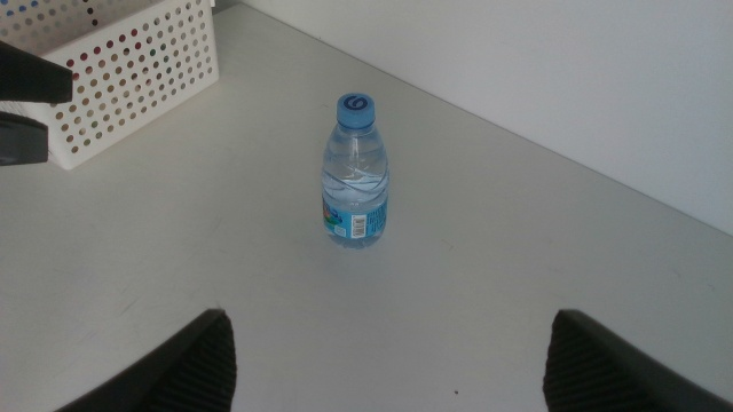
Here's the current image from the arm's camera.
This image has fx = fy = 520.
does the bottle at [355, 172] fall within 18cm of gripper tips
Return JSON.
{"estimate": false}

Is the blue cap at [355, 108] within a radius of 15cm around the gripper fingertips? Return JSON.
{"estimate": false}

